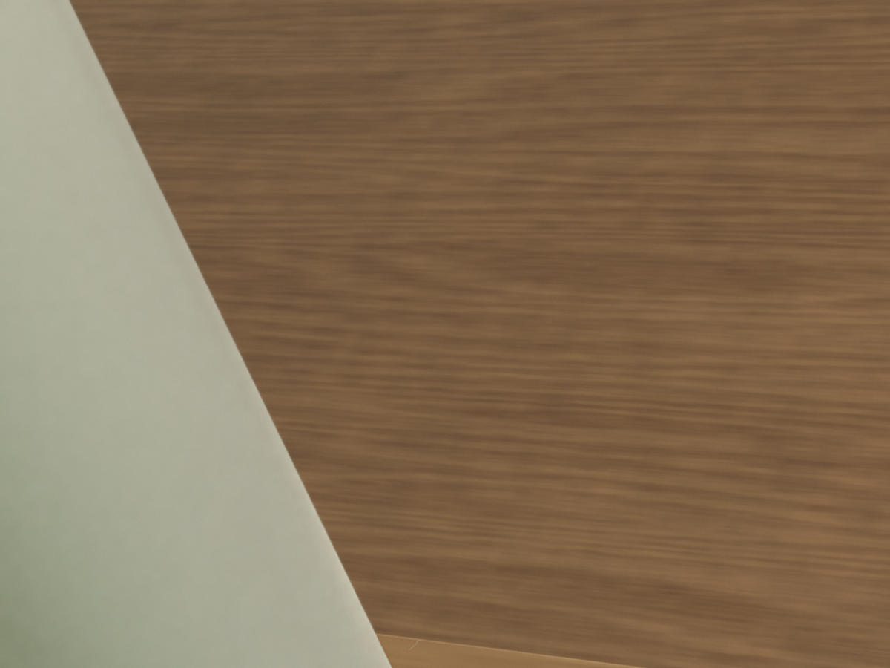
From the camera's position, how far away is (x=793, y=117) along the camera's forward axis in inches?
93.65

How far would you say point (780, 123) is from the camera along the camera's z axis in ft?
7.801

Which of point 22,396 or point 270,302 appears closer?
point 22,396

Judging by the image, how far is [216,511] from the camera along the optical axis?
354mm

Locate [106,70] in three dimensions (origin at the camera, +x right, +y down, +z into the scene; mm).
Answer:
(-424, -329, 2871)

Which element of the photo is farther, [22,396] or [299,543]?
[299,543]

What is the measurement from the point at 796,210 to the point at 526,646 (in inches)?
22.47

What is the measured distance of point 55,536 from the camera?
339 millimetres

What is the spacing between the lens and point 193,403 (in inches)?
13.62

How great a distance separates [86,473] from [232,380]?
0.107ft

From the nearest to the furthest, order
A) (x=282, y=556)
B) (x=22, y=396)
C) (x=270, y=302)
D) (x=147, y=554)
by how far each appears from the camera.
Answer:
(x=22, y=396) → (x=147, y=554) → (x=282, y=556) → (x=270, y=302)

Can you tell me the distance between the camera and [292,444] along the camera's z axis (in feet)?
7.354

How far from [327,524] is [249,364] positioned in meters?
0.273

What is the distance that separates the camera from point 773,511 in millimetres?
1984

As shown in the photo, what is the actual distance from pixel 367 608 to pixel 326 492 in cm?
16.6

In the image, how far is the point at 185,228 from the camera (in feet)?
8.423

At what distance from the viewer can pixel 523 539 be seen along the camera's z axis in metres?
2.052

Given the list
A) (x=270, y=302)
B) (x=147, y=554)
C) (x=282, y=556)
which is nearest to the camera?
(x=147, y=554)

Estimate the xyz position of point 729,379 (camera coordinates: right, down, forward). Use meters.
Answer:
(0.263, 0.042, 2.121)

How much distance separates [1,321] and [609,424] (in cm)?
182.5

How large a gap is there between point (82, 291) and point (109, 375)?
0.58 inches

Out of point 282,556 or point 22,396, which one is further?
point 282,556

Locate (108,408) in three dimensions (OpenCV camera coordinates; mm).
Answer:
(-49, 11, 332)
